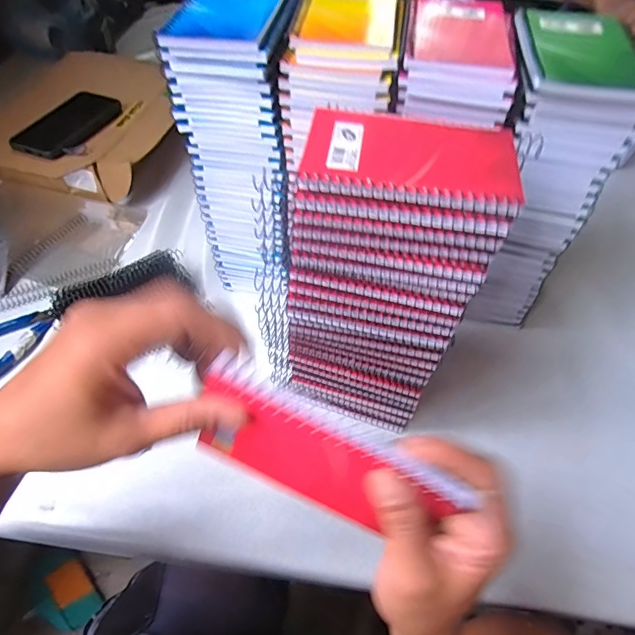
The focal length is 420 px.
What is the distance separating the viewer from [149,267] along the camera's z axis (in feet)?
1.816

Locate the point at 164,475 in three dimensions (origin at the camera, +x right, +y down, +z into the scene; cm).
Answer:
(-15.8, 16.5, 40.7)

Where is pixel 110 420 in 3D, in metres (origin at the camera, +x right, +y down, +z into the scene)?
(-0.089, 0.045, 0.172)

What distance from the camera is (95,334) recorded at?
167 mm

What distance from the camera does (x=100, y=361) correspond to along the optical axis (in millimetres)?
165

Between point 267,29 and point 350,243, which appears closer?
point 350,243

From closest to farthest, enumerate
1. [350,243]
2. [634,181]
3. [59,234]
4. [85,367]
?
1. [85,367]
2. [350,243]
3. [59,234]
4. [634,181]

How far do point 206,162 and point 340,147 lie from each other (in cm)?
20.9

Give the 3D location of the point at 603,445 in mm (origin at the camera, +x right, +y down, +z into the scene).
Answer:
(301, 141, 456)

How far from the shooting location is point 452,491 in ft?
0.584

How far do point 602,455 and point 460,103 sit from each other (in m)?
0.372

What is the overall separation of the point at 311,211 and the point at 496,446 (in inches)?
13.80

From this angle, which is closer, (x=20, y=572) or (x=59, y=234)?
(x=59, y=234)

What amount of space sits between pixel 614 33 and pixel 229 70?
31.9 centimetres

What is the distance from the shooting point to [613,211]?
70.4 centimetres

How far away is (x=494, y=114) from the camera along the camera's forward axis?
0.384 m

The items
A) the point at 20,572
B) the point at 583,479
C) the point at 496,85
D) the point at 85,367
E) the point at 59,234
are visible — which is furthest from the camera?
the point at 20,572

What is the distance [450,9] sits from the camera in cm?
42.3

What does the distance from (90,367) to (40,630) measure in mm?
1259

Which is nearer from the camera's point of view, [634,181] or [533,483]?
[533,483]

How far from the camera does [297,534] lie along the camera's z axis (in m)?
0.373

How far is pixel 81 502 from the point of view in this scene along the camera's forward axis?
38.3cm

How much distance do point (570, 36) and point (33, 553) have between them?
1340 millimetres
